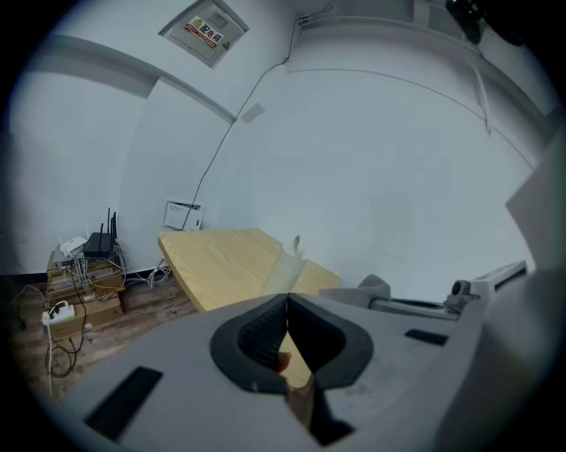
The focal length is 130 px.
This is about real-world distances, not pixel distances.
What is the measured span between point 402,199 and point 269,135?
92.2 cm

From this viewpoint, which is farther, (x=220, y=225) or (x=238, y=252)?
(x=220, y=225)

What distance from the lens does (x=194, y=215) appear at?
915 millimetres

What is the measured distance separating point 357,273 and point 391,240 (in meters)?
0.23

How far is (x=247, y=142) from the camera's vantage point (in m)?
0.94

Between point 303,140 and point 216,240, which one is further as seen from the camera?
point 303,140

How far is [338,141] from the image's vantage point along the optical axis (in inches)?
25.28

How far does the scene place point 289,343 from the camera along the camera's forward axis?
23.0cm

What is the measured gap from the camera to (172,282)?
2.966 ft

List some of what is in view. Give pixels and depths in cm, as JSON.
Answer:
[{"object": "container", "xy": [287, 262], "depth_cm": 24.4}]

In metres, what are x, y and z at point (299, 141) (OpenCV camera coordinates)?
(0.099, -0.529, 0.749)

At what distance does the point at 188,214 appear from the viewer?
894 mm

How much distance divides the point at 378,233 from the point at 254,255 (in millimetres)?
593

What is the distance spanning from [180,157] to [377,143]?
1213 mm

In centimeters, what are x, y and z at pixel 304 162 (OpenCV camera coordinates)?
(12.4, -37.4, 73.8)

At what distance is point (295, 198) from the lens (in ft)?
2.53

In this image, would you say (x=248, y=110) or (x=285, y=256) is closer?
(x=285, y=256)

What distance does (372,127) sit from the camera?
0.55 metres
